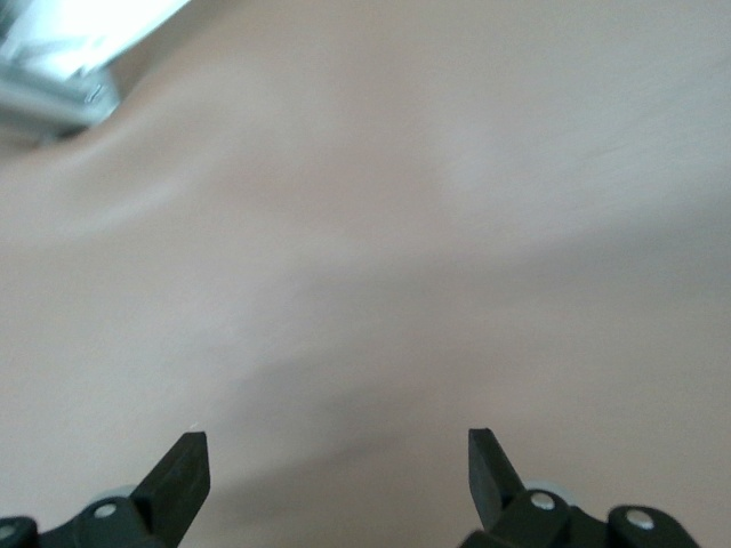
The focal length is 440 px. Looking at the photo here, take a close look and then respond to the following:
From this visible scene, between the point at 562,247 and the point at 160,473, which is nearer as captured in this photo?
the point at 160,473

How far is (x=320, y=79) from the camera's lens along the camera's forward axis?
311mm

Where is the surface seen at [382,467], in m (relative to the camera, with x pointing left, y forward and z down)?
(-0.010, 0.328, 0.143)

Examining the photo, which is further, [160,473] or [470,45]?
[470,45]

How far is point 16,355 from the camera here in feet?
1.207

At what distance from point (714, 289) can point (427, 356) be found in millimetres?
183

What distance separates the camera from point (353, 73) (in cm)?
30.5

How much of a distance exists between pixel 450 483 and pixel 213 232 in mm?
254

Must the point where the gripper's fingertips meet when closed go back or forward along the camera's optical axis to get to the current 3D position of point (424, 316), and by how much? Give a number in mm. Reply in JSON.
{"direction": "forward", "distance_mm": 147}

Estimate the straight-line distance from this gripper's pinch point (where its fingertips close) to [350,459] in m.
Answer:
0.186

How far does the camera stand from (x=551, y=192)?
284mm

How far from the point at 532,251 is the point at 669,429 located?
0.144 metres

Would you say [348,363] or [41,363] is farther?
[41,363]

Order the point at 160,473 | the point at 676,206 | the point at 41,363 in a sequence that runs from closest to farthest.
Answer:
the point at 160,473 < the point at 676,206 < the point at 41,363

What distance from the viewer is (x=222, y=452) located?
1.144 ft

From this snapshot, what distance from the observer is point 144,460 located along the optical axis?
0.350 m

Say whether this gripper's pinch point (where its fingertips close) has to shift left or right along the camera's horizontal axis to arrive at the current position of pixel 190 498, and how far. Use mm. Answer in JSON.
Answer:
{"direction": "left", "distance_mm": 43}

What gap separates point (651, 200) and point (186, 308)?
1.081ft

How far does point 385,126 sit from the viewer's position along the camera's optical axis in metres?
0.303

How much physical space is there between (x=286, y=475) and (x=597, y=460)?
0.225m

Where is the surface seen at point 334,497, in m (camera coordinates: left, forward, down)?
(0.026, 0.337, 0.170)

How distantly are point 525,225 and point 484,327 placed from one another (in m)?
0.073

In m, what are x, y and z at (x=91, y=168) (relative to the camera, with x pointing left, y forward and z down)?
(0.219, 0.346, -0.085)

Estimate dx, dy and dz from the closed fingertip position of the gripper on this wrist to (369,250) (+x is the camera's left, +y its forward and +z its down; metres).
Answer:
(-0.012, 0.150, -0.078)

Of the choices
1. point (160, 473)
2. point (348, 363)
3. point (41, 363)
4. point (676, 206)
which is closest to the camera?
point (160, 473)

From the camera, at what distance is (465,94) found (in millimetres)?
290

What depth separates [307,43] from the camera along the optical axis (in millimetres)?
310
